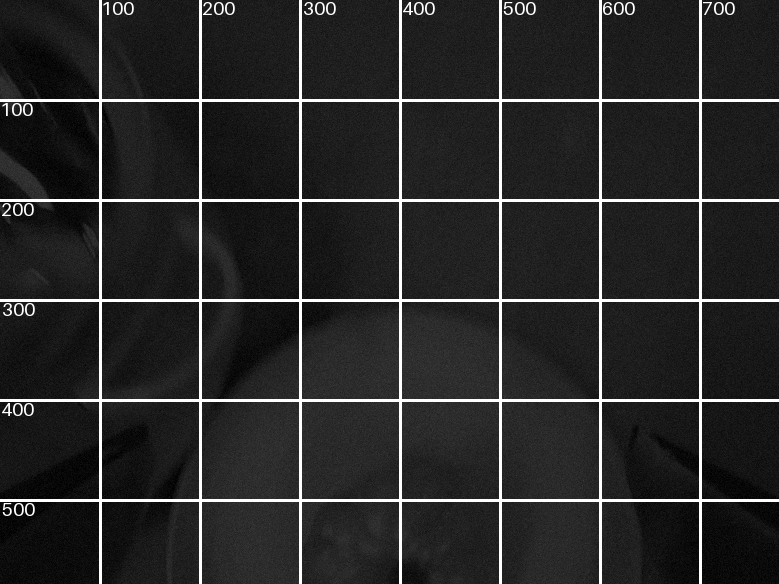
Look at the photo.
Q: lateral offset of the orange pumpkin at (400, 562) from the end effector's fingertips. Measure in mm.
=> 3 mm right
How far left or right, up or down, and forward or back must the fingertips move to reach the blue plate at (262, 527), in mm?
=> 60 mm left, 133 mm down and 141 mm forward
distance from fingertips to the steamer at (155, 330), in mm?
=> around 135 mm
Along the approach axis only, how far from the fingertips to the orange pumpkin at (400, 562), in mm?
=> around 85 mm
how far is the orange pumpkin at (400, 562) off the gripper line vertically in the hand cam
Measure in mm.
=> 104 mm down
